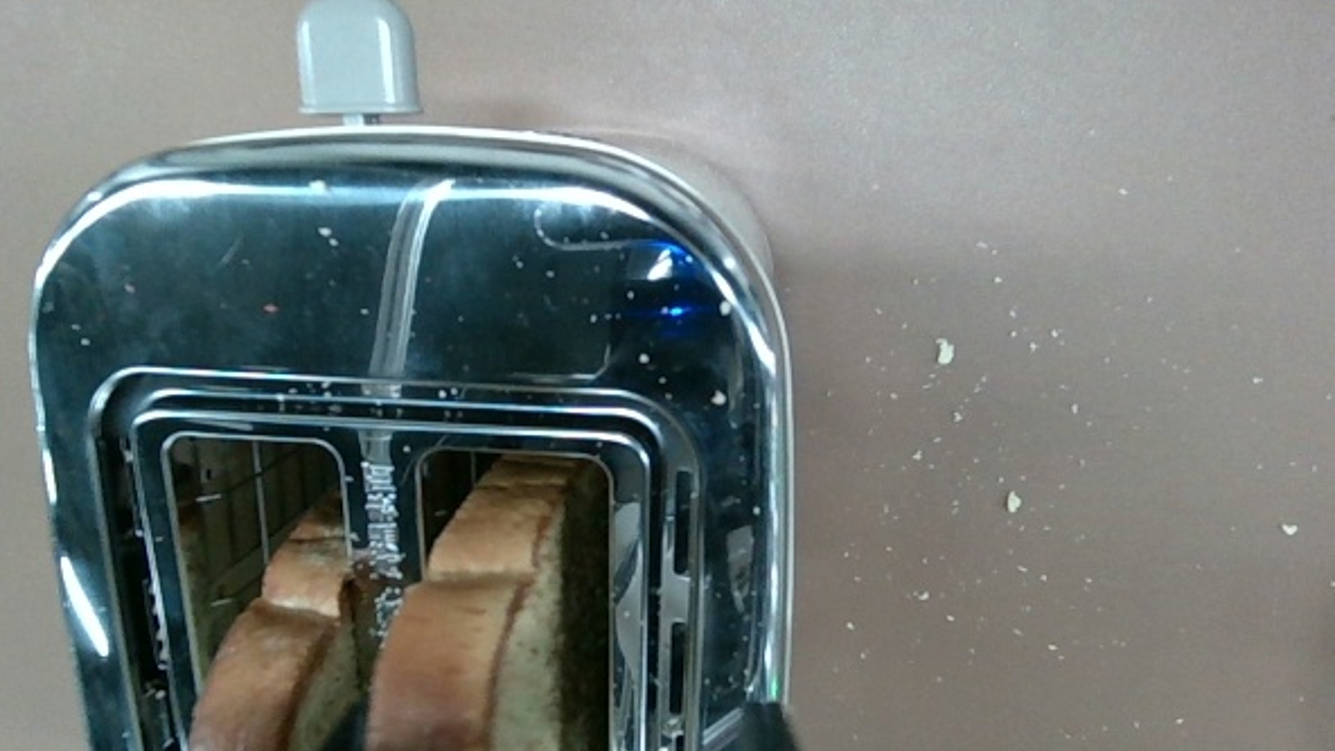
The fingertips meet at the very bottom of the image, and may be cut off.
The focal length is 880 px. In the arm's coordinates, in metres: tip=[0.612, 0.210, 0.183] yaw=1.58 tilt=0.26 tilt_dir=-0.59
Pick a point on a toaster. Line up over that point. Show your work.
Toaster: pixel (366, 307)
Where the gripper would land: (566, 738)
Gap right in the image ~ -0.034 m
Gap up in the image ~ 0.080 m
Image right, in the arm's axes = (cos(yaw), sin(yaw)) = (cos(1.58), sin(1.58)) = (-0.009, 1.000)
Image up, in the arm's axes = (-sin(yaw), cos(yaw)) = (-1.000, -0.009)
Move = gap right * image right + gap up * image up = -0.034 * (-0.009, 1.000) + 0.080 * (-1.000, -0.009) = (-0.080, -0.035) m
Target = tip + move = (0.612, 0.210) + (-0.080, -0.035) = (0.532, 0.175) m
Distance to move = sqrt((-0.080)**2 + (-0.035)**2) = 0.087 m
Lined up to begin with (within 0.02 m)? 0.087 >= 0.02, so no
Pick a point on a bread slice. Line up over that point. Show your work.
Bread slice: pixel (485, 749)
Where the gripper would land: (566, 738)
Gap right in the image ~ -0.006 m
Gap up in the image ~ 0.018 m
Image right, in the arm's axes = (cos(yaw), sin(yaw)) = (cos(1.58), sin(1.58)) = (-0.009, 1.000)
Image up, in the arm's axes = (-sin(yaw), cos(yaw)) = (-1.000, -0.009)
Move = gap right * image right + gap up * image up = -0.006 * (-0.009, 1.000) + 0.018 * (-1.000, -0.009) = (-0.018, -0.006) m
Target = tip + move = (0.612, 0.210) + (-0.018, -0.006) = (0.594, 0.204) m
Distance to move = sqrt((-0.018)**2 + (-0.006)**2) = 0.019 m
Lined up to begin with (within 0.02 m)? 0.019 < 0.02, so yes
